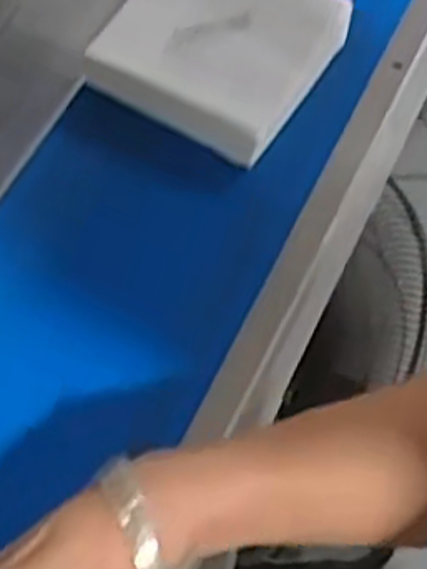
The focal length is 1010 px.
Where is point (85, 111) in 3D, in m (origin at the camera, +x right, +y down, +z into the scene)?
(-0.075, -0.101, 0.605)

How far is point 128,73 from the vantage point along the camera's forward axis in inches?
23.11

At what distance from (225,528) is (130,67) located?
316 mm

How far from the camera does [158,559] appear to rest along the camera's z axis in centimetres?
34.8

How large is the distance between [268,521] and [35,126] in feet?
0.97

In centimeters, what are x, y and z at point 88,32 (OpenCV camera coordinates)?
(-7.3, -14.8, 60.6)

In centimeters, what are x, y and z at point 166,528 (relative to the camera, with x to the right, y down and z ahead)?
(-1.6, 8.6, 35.0)

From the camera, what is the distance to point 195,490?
0.35m

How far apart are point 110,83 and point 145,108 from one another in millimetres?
25

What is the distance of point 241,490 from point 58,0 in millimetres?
352

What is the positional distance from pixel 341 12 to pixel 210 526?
0.36m

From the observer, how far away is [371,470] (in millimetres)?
368

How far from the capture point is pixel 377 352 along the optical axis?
1.18 m

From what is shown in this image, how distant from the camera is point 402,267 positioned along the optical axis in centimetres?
115.0

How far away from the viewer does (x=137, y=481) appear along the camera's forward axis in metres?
0.35

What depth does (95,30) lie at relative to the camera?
60.6 centimetres

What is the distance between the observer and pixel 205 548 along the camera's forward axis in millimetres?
357
